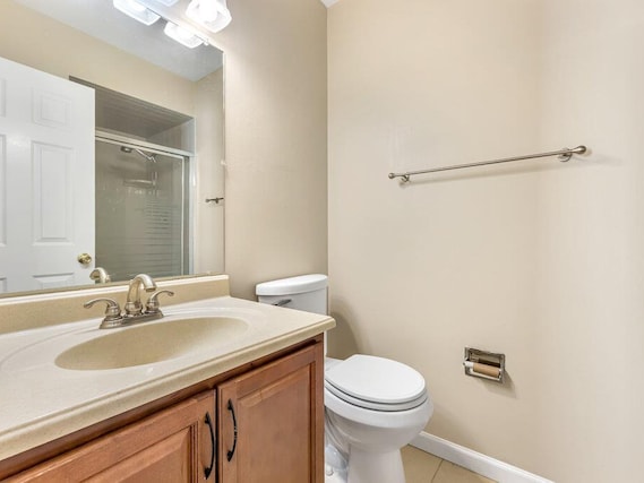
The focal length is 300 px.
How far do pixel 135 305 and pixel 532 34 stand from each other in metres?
1.81

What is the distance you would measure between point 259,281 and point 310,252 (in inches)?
16.0

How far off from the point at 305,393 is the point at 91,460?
1.62 feet

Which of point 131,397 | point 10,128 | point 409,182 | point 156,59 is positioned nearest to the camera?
point 131,397

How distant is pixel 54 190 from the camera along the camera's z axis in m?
0.88

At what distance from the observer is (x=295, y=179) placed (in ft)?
5.43

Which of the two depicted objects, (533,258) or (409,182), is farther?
(409,182)

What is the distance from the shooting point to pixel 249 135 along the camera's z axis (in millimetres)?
1407

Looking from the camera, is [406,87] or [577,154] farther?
[406,87]

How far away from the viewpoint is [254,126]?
4.68 feet

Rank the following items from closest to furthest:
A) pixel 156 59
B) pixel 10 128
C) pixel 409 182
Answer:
pixel 10 128
pixel 156 59
pixel 409 182

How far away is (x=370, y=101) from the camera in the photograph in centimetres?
170

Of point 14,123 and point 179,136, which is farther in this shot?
point 179,136

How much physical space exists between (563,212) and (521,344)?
574 millimetres

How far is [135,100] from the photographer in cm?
107

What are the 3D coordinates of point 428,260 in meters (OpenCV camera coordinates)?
(0.54, 0.10, 1.51)

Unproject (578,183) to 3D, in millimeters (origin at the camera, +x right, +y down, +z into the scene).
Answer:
(999, -224, 1155)

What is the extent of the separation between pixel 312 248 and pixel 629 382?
4.69ft

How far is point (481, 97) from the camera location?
1.36 m

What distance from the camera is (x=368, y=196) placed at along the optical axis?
172 centimetres

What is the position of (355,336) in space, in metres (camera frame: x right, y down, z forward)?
(0.20, 0.57, 1.78)

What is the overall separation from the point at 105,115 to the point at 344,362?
4.28 ft

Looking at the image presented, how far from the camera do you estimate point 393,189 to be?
162cm
